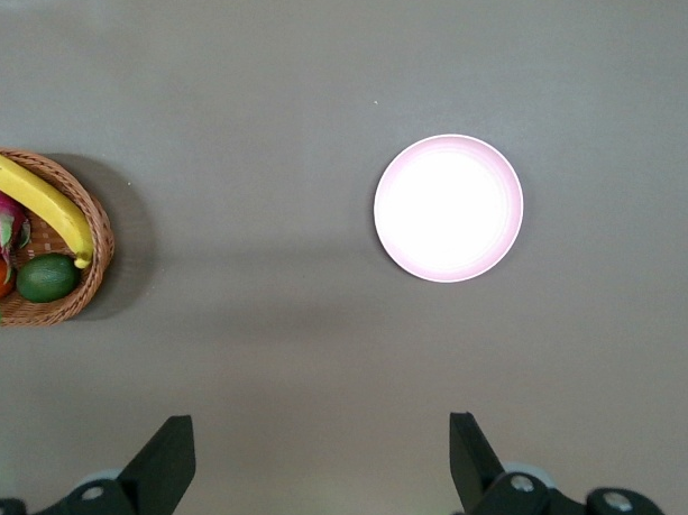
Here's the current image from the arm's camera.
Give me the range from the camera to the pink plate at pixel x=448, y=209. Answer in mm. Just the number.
588
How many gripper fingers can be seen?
Two
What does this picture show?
A wicker basket of fruit, partly cut off at the left edge, and a pale pink-rimmed plate sit on a gray surface, with two black gripper fingers at the bottom.
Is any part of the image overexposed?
Yes, the middle of the plate
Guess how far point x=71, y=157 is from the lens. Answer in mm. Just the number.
638
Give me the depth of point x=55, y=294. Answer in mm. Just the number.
610
